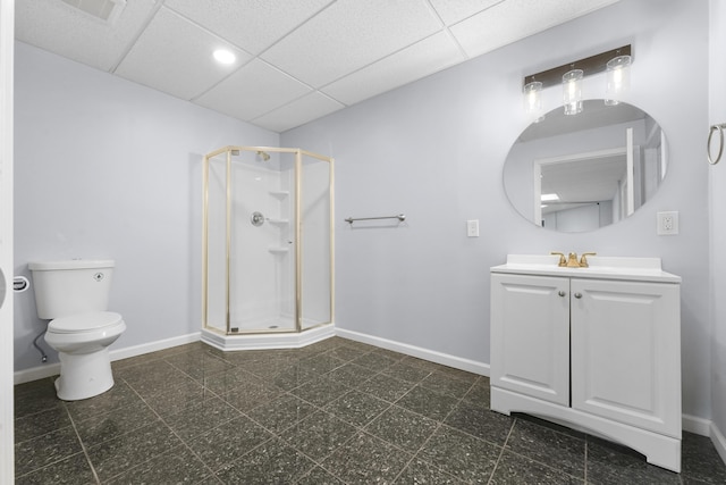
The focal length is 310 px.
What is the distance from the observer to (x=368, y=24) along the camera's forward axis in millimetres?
1896

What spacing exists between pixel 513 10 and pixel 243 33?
1653 millimetres

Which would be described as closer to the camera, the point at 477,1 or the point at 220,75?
the point at 477,1

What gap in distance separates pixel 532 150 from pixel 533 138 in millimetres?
78

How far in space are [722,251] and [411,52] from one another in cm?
205

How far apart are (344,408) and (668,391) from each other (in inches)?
59.0

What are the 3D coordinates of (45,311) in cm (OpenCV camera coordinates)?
(-208, 45, 201)

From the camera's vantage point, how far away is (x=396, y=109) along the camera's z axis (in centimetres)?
264

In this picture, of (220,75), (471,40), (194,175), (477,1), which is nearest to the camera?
(477,1)

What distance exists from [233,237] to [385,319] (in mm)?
1659

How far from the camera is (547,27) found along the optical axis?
1.91 meters

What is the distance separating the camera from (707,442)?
1446mm

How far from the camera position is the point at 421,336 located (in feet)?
8.19

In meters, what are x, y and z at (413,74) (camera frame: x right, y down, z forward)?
(0.40, -1.33, 2.44)

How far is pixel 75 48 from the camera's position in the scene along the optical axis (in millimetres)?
2127

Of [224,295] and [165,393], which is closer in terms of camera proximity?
[165,393]

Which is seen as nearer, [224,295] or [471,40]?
[471,40]

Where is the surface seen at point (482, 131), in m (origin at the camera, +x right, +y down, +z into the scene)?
(0.85, -0.79, 2.18)

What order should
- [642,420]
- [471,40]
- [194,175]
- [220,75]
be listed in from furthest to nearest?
[194,175]
[220,75]
[471,40]
[642,420]

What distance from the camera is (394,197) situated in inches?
105

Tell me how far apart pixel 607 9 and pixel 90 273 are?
12.0 feet

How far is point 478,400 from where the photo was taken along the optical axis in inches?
72.3

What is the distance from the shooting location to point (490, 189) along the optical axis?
215cm
